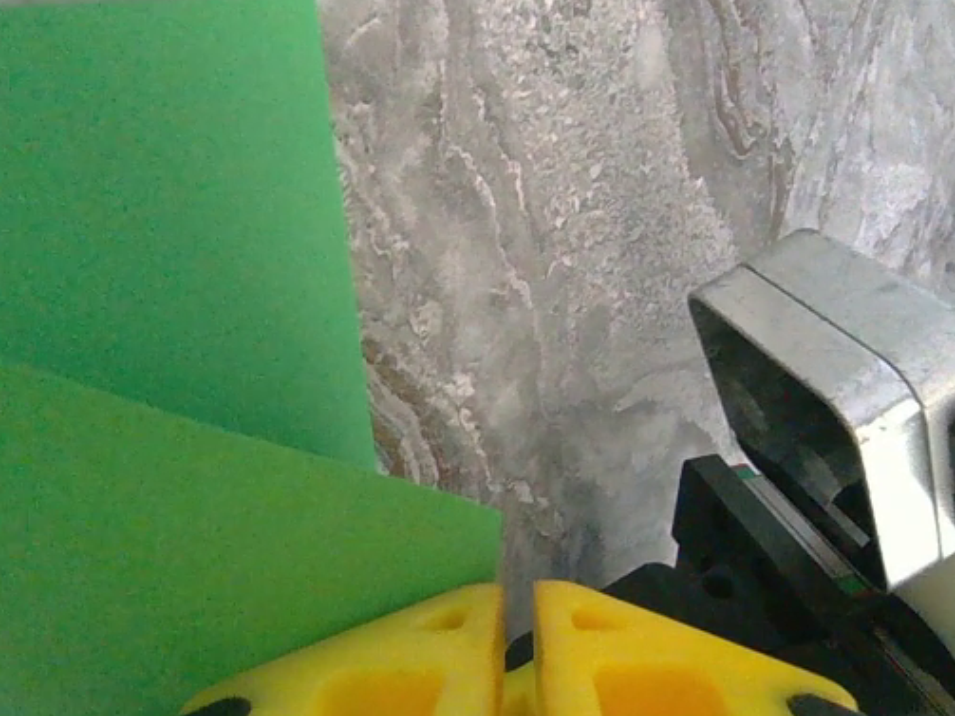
Measured from the fingertips, the green paper seen at x=101, y=555 is 5.0 cm away.
